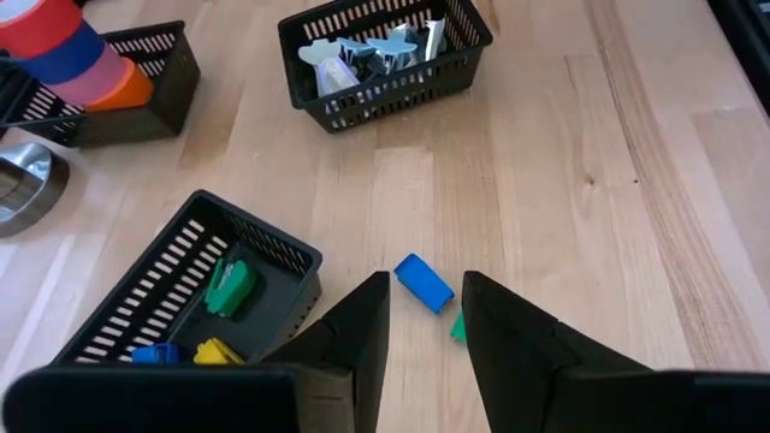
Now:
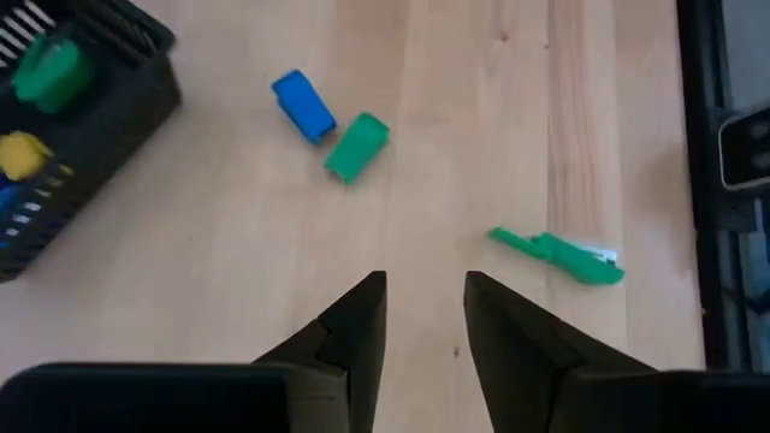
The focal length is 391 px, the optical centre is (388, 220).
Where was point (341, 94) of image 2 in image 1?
[451, 262]
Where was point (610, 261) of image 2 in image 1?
out of view
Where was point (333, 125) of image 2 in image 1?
[452, 296]
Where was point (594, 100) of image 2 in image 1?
[705, 222]
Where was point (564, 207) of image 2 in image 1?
[708, 343]
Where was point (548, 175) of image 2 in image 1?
[677, 309]
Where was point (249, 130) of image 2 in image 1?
hidden
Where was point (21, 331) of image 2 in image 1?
out of view
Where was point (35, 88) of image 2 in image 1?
[219, 302]
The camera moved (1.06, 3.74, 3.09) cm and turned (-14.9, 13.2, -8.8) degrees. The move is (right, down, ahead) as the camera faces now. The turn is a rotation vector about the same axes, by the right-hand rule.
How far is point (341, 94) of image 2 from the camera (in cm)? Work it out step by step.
Match in image 1: (451, 262)
Lens distortion: small
With the camera's turn undone = (451, 262) rotated by (14.9, -13.2, 8.8) degrees = (361, 162)
Shift in y = 162 − 94 = 68 px
Pixels from centre = 162 − 220 = -58 px
Depth = (focal length × move down − pixels from centre × move ahead) / shift = (391 × 3.74 − (-58) × 3.09) / 68 = (1462.34 − (-179.22)) / 68 = 1641.56 / 68 = 24.1 cm
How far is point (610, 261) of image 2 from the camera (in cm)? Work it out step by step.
Match in image 1: out of view, so can't triangulate
Depth by eye ≈ 22.5 cm
